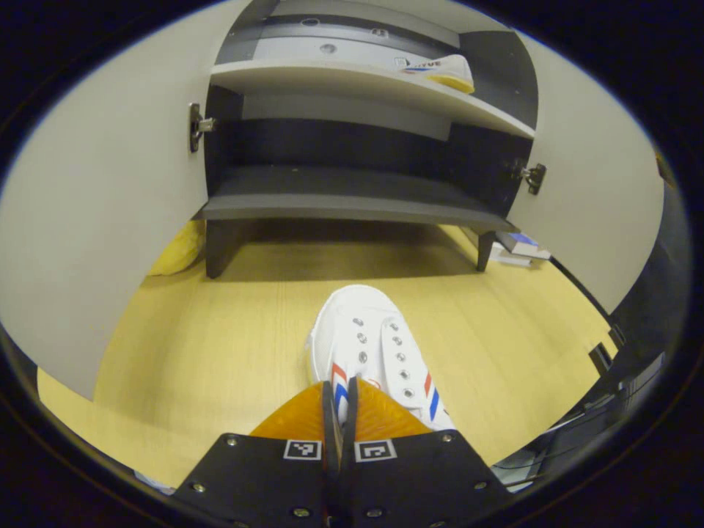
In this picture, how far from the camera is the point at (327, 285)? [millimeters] Roughly 316 millimeters.
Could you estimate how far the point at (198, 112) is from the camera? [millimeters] The camera is 148 millimeters from the point at (198, 112).
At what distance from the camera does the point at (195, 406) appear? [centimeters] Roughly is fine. Close to 14 centimeters.
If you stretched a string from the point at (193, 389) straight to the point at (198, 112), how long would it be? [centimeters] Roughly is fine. Best guess: 32 centimeters.
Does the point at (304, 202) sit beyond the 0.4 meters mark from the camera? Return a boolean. false
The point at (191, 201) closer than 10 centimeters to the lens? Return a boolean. false
